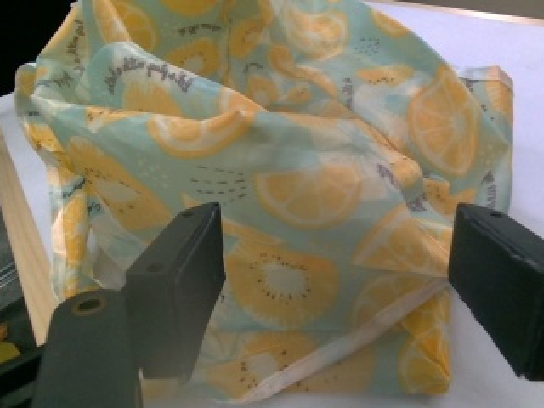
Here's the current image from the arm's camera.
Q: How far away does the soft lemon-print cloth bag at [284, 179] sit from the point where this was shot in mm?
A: Approx. 118mm.
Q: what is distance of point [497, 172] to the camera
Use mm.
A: Approx. 159mm.
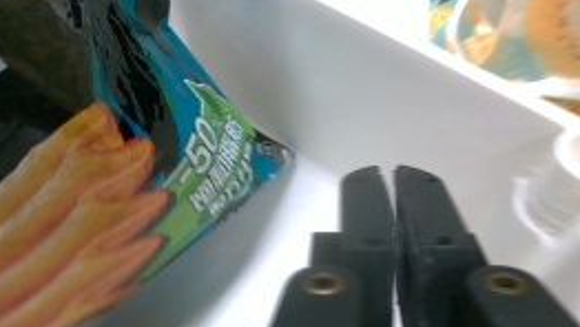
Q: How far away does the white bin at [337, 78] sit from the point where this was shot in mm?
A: Approx. 167mm.
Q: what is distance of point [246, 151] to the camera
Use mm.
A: Approx. 169mm.
